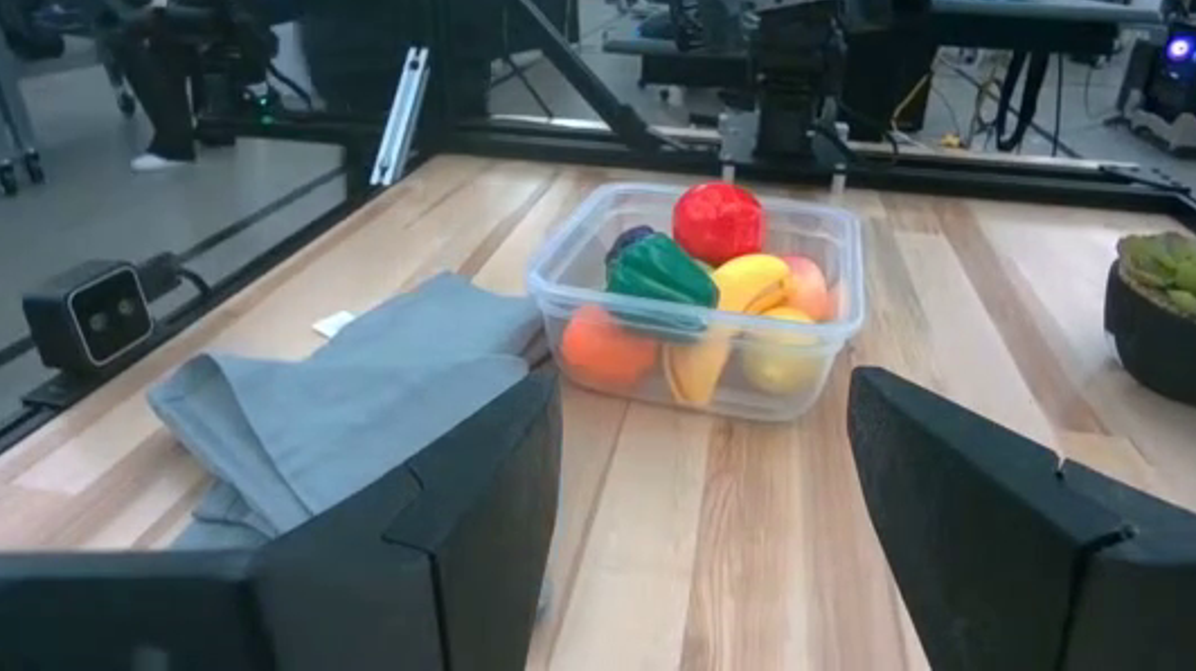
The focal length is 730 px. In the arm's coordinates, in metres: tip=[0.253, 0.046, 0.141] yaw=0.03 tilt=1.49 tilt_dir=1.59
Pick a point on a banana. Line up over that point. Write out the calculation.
Banana: pixel (753, 278)
Spot straight below the gripper: below the image
Error right in the image ≈ 0.061 m
Error up in the image ≈ 0.262 m
Image right, in the arm's axes = (cos(yaw), sin(yaw)) = (cos(0.03), sin(0.03)) = (1.000, 0.030)
Image up, in the arm's axes = (-sin(yaw), cos(yaw)) = (-0.030, 1.000)
Move = error right × image right + error up × image up = 0.061 × (1.000, 0.030) + 0.262 × (-0.030, 1.000) = (0.053, 0.264) m
Goal = tip + move = (0.253, 0.046) + (0.053, 0.264) = (0.306, 0.310) m
Length of the move = √(0.053² + 0.264²) = 0.269 m
Lined up already (within 0.02 m)? 0.269 ≥ 0.02, so no
